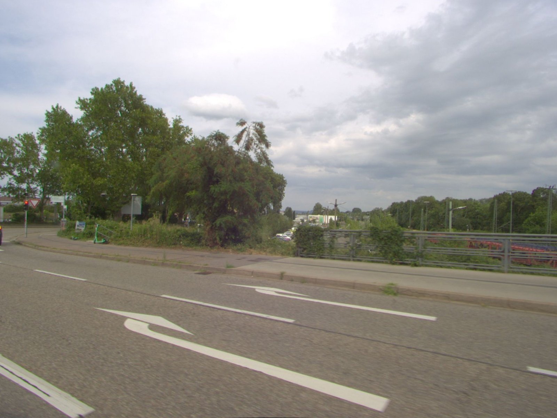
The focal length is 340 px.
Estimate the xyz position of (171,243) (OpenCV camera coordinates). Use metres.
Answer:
(-5.62, 1.75, 17.67)

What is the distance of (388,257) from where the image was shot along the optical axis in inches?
440

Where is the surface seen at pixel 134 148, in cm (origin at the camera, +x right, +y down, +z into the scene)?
(-2055, -827, 4814)

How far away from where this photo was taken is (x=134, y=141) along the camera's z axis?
180ft

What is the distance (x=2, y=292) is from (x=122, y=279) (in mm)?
2544

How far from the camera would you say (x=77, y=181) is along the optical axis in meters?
43.5

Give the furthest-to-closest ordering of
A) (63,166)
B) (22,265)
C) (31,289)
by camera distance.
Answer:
(63,166), (22,265), (31,289)

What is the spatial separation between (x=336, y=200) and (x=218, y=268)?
31258 mm

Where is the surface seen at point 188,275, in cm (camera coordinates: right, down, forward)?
(-261, 185, 973)

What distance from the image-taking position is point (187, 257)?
1303 cm

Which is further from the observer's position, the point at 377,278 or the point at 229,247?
the point at 229,247

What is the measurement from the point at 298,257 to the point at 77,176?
40691 millimetres

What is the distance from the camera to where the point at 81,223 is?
26085 mm

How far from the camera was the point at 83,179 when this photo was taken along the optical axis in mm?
43401

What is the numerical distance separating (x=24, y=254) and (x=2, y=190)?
5505 cm

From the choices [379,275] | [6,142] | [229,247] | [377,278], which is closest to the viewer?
[377,278]

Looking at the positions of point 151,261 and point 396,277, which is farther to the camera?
point 151,261

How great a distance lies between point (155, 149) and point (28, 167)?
30.4 m

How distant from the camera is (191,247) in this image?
658 inches

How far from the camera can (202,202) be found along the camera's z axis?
55.6 feet

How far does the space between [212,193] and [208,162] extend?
1.45 metres

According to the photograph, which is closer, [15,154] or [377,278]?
[377,278]

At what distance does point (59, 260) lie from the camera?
12749 millimetres
